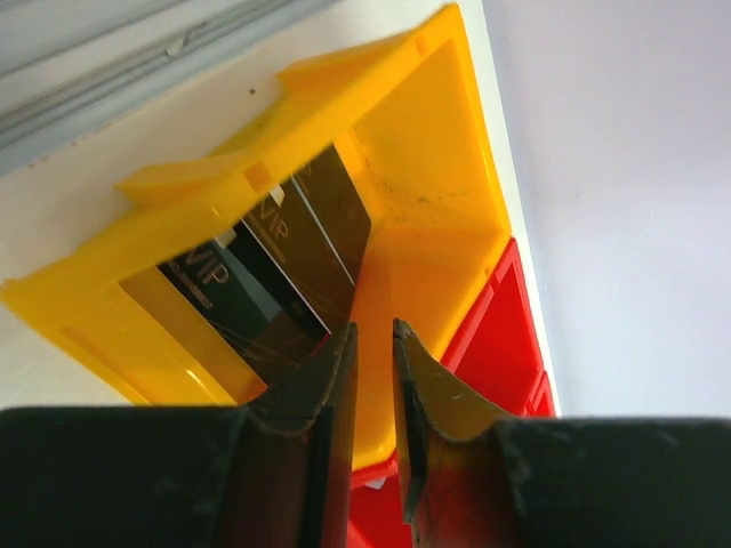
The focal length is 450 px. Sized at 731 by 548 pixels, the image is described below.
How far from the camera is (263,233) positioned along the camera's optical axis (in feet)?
0.60

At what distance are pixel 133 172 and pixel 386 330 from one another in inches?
4.83

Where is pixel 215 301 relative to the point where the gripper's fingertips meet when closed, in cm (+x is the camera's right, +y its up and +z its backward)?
(-5.9, 0.9, -1.8)

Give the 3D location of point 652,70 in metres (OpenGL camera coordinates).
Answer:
(0.210, 0.153, -0.330)

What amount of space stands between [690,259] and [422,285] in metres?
0.33

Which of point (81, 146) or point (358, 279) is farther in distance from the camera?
point (358, 279)

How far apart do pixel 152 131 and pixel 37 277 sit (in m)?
0.07

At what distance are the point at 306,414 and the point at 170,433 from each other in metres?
0.04

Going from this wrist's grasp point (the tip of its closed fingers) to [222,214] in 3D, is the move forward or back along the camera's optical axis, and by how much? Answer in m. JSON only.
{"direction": "back", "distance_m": 0.041}

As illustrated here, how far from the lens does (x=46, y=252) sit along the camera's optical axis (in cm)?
14.4

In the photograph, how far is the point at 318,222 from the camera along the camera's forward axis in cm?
21.2

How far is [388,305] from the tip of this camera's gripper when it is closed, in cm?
7.3

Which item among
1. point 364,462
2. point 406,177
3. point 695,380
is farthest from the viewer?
point 695,380

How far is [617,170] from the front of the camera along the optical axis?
1.286 feet

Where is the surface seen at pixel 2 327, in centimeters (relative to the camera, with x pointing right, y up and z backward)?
(-11.6, -1.7, -13.9)

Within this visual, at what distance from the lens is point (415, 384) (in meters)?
0.09

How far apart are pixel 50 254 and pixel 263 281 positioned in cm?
7.3

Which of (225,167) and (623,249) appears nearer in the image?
(225,167)

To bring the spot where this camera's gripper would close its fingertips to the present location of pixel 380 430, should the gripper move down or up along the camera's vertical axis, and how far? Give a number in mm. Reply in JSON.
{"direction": "down", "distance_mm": 41}

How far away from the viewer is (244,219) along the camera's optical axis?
17.3 cm

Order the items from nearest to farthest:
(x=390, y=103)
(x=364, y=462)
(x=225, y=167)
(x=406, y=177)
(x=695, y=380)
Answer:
(x=225, y=167), (x=364, y=462), (x=390, y=103), (x=406, y=177), (x=695, y=380)

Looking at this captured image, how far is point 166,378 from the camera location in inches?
5.55

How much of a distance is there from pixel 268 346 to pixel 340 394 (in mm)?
108

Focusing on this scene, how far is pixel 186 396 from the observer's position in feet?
0.48

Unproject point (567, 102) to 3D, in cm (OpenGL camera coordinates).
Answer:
(16.7, 14.7, -37.8)

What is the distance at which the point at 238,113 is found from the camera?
0.19 m

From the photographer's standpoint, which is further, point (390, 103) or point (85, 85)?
point (390, 103)
